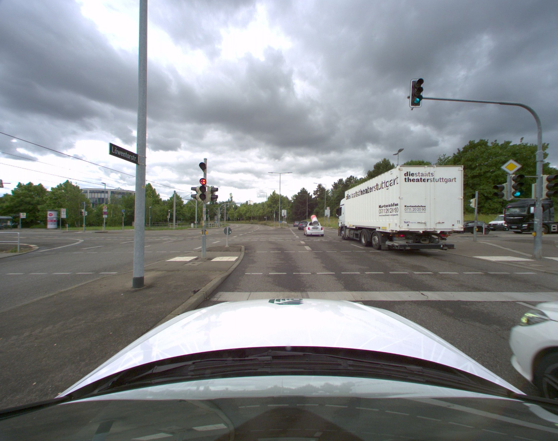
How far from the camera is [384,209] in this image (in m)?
9.66

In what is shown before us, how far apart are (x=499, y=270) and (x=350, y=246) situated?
606 cm

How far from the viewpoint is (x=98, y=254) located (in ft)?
32.4

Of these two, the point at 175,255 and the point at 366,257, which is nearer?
the point at 366,257

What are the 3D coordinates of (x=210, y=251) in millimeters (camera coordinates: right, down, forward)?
(-3570, 1542, 10252)

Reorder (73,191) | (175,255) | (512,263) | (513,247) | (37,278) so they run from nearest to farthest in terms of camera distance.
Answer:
(37,278)
(512,263)
(175,255)
(513,247)
(73,191)

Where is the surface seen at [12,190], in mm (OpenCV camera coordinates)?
(-65390, -6787, 50501)

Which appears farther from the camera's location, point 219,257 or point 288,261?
point 219,257

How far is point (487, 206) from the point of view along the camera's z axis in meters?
41.4

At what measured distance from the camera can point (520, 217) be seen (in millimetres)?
21866

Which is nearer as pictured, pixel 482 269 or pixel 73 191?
pixel 482 269

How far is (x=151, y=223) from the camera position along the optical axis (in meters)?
63.0

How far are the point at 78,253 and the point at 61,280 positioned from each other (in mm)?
6562

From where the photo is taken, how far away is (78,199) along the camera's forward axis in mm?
45252

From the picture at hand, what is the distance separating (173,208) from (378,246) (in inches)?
2765

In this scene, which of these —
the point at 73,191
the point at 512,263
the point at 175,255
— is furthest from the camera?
the point at 73,191

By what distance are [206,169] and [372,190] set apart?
8150mm

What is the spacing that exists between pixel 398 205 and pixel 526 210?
24.2 m

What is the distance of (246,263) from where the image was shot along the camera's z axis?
752 centimetres

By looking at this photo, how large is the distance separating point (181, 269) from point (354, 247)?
8.84 metres

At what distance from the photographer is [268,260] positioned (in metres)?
8.02

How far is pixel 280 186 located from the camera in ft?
141

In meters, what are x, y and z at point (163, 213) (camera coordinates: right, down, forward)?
(-36.49, -1.87, 63.76)
